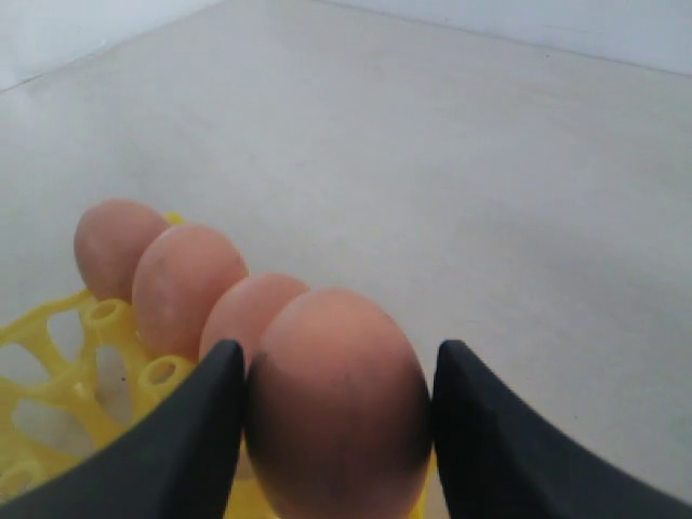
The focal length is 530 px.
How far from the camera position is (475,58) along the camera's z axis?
42.4 centimetres

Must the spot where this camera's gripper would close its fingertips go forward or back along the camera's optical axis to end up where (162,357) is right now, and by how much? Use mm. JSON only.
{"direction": "forward", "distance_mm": 58}

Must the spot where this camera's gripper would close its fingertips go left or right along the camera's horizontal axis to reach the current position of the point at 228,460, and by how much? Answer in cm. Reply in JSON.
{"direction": "left", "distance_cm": 2.2}

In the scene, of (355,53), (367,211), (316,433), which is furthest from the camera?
(355,53)

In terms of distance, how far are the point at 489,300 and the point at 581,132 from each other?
142mm

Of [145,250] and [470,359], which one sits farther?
[145,250]

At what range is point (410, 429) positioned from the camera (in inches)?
4.10

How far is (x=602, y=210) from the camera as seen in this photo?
25.7cm

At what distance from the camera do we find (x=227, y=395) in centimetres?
10.1

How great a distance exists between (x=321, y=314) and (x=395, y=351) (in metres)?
0.02

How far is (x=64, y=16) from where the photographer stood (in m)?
0.67

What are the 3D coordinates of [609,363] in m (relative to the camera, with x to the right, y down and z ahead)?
(0.096, 0.046, 0.194)

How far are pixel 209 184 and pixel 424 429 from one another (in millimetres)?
288

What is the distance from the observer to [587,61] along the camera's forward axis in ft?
1.24

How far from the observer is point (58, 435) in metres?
0.23

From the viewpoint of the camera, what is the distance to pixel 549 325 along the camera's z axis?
21.2cm

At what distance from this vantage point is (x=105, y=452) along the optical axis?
0.249 feet

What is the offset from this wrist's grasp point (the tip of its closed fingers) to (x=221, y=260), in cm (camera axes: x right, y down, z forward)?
(-4.2, -2.4, 6.3)

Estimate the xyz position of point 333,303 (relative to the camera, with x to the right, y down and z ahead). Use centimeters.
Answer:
(-0.2, 1.5, 11.7)

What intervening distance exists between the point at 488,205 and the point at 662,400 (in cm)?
12.6

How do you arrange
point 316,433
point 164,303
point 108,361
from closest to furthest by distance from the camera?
1. point 316,433
2. point 164,303
3. point 108,361

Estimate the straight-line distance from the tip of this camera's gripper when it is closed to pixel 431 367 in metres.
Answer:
0.10

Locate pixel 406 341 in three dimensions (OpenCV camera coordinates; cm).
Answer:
(1.4, 2.3, 12.0)

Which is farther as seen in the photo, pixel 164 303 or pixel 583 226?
pixel 583 226

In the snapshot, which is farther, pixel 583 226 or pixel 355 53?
pixel 355 53

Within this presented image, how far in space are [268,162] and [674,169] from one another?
0.788 feet

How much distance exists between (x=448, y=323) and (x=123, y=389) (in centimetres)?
14.4
